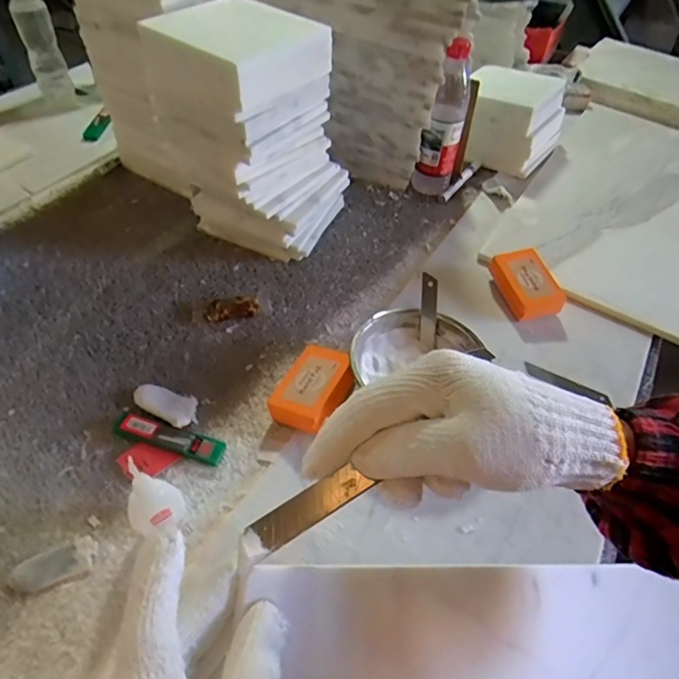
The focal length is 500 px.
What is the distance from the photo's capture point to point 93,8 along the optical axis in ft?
2.149

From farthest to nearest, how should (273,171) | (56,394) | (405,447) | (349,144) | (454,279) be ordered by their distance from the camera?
(349,144), (454,279), (273,171), (56,394), (405,447)

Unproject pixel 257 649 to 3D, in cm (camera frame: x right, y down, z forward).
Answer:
(-3.7, 13.8, 22.1)

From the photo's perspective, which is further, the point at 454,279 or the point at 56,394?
the point at 454,279

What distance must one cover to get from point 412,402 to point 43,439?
1.416ft

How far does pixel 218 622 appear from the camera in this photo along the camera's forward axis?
0.779 feet

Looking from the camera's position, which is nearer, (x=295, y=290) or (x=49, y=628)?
(x=49, y=628)

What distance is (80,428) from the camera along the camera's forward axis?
51.5 cm

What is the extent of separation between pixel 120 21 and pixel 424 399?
68.7 cm

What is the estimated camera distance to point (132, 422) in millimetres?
506

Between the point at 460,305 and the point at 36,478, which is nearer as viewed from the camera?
the point at 36,478

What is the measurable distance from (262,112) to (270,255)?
8.19 inches

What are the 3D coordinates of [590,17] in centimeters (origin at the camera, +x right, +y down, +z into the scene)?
(99.7, -127.7, 196.7)

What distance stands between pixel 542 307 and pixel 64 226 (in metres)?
0.677

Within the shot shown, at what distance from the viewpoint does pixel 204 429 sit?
1.706 ft

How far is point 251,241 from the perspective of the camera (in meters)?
0.706

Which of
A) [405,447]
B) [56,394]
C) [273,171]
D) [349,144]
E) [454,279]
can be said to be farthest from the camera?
[349,144]

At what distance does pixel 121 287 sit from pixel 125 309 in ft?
0.152

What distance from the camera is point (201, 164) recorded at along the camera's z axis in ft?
2.098

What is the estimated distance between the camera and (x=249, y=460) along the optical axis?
1.632ft

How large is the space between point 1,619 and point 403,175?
76.4 centimetres

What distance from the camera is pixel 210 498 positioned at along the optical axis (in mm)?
471

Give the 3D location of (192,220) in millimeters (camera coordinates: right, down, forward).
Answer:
(-223, -180, 752)
